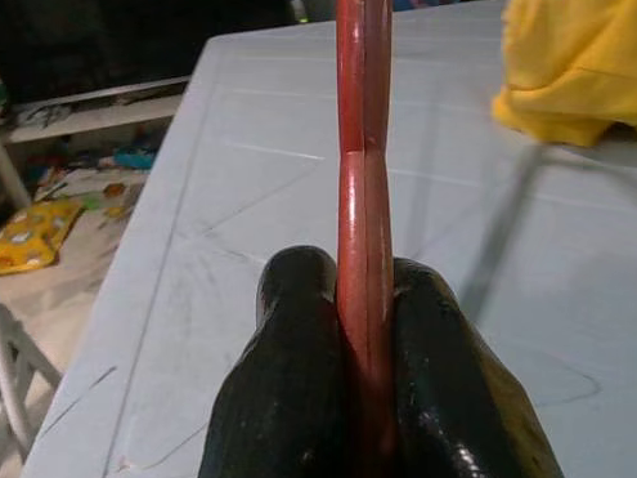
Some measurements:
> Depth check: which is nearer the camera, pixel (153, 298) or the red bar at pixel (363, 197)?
the red bar at pixel (363, 197)
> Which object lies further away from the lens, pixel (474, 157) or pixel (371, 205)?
pixel (474, 157)
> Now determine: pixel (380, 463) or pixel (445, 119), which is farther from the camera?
pixel (445, 119)
